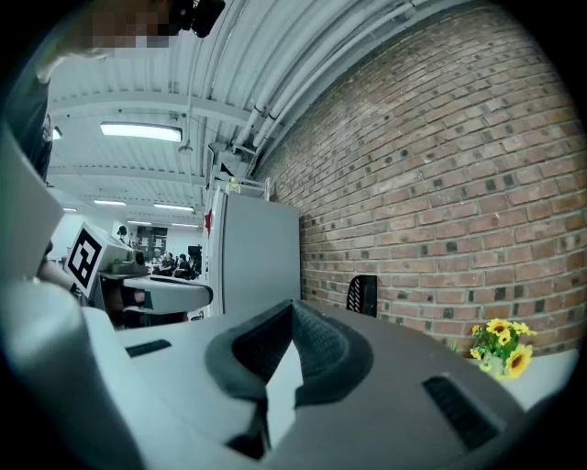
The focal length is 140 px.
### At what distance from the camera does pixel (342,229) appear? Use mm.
735 mm

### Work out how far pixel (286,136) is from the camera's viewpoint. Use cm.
137.1 cm

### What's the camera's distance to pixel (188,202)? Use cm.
311.3 cm

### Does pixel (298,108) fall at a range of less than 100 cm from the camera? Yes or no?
no

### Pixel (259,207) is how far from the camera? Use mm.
804 mm

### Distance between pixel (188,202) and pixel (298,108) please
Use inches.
135.4 in

